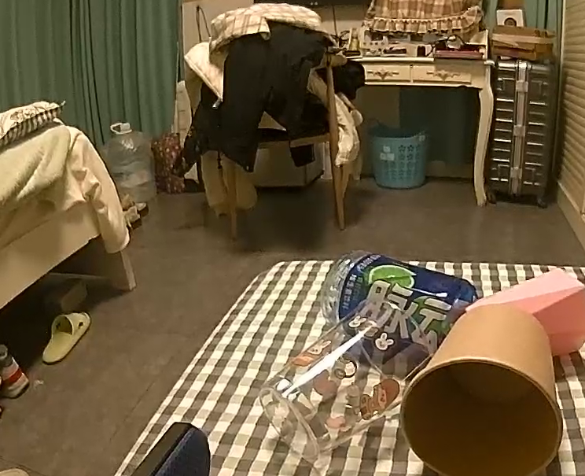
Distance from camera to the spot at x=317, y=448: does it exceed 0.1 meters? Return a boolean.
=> true
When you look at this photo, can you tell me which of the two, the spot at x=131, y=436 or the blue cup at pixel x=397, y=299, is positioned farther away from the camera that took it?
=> spot at x=131, y=436
